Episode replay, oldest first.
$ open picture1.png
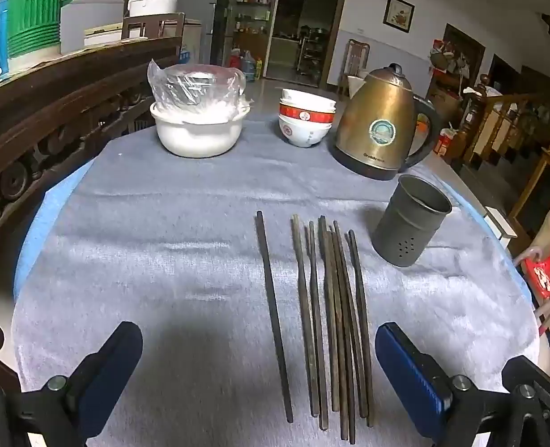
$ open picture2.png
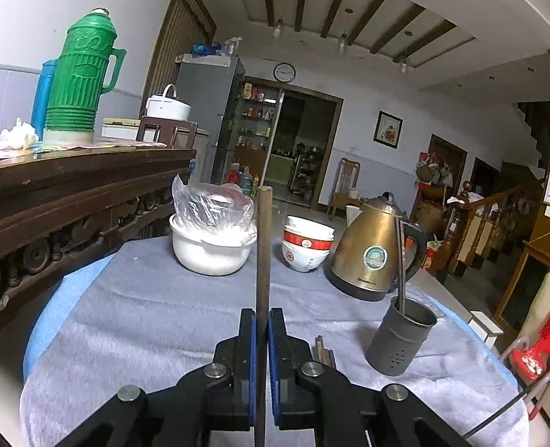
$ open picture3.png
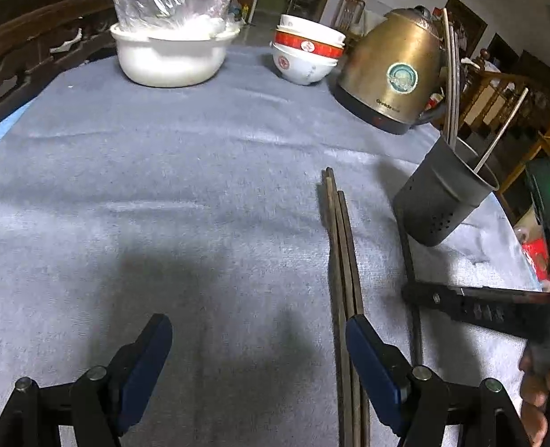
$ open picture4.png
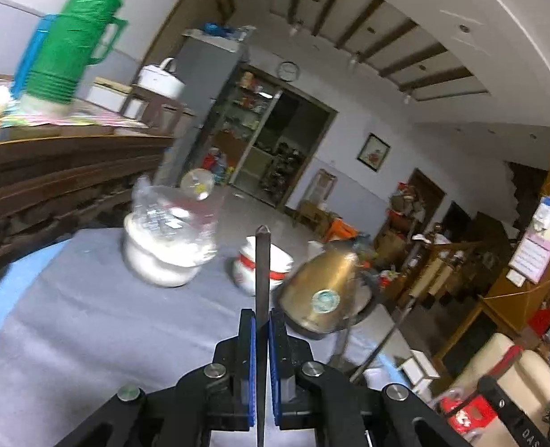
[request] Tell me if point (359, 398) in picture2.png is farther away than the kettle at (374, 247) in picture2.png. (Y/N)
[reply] N.
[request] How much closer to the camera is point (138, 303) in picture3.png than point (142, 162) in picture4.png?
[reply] 577 millimetres.
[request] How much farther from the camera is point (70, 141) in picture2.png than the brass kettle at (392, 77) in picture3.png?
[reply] 87 millimetres.
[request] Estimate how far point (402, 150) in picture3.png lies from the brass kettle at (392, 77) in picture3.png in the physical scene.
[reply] 117 millimetres.
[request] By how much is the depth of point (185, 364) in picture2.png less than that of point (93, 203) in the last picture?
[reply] 271 millimetres.
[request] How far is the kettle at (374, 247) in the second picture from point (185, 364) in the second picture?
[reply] 429 millimetres.
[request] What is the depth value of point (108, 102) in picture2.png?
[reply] 1633 millimetres.
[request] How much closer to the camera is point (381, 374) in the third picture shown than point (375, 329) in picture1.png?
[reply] 189 millimetres.
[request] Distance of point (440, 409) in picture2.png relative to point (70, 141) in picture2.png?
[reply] 815 millimetres.
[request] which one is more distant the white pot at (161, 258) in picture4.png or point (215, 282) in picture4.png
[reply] Point (215, 282) in picture4.png.
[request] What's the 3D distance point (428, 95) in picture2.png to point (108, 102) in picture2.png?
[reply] 5054 millimetres.
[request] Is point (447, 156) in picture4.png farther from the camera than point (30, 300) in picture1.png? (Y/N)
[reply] Y.
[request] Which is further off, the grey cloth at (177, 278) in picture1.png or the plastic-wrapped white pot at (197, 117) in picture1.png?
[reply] The plastic-wrapped white pot.
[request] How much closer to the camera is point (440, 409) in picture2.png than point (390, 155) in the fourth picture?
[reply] 4387 millimetres.
